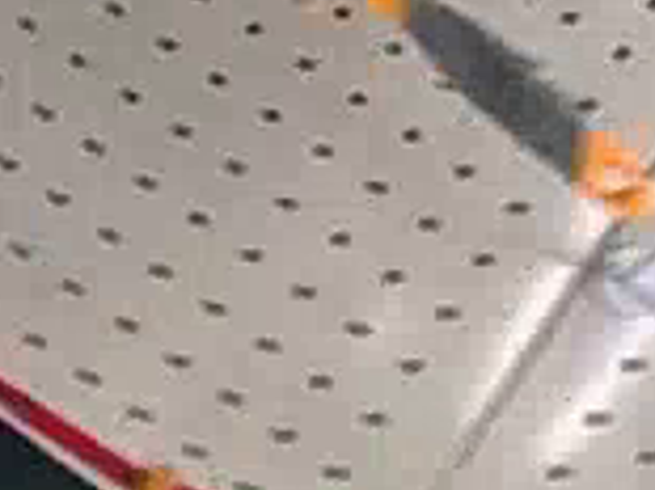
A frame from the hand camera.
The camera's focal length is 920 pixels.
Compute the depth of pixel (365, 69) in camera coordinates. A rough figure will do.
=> 0.43 m
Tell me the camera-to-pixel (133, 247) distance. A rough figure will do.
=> 0.41 m
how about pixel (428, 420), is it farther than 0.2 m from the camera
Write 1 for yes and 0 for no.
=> 1
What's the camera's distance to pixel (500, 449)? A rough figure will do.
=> 0.44 m
